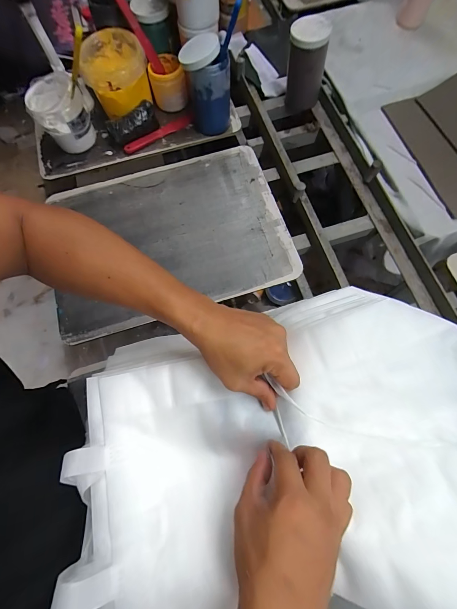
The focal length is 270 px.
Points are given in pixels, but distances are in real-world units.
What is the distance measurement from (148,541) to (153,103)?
0.918m

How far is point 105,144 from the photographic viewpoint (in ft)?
2.449

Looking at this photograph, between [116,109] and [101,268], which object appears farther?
[116,109]

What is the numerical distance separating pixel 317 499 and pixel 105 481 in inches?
9.22

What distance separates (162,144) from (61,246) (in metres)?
0.614

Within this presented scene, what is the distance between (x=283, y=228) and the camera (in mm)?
664

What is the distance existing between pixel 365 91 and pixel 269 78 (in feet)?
0.974

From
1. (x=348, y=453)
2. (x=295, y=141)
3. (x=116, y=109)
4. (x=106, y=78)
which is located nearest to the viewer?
(x=348, y=453)

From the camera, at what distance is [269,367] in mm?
270

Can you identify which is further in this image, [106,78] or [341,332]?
[106,78]

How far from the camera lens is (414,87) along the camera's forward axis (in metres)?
0.816

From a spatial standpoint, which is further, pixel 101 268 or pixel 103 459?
pixel 103 459

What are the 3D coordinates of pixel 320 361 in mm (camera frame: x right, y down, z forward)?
(100, 62, 298)

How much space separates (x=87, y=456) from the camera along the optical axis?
0.305 m

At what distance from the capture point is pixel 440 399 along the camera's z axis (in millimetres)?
280

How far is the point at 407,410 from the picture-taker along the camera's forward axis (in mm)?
282

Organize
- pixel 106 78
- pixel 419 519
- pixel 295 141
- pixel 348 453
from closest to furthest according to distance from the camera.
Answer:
pixel 419 519
pixel 348 453
pixel 106 78
pixel 295 141

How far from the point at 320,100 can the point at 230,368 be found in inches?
35.75

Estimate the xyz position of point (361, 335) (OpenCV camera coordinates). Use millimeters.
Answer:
(139, 33, 287)

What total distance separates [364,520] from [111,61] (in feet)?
3.289

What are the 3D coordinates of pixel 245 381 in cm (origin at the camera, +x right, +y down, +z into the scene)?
(1.7, 8.0, 28.6)

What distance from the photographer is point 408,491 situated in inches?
10.23

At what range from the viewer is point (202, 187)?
27.86 inches
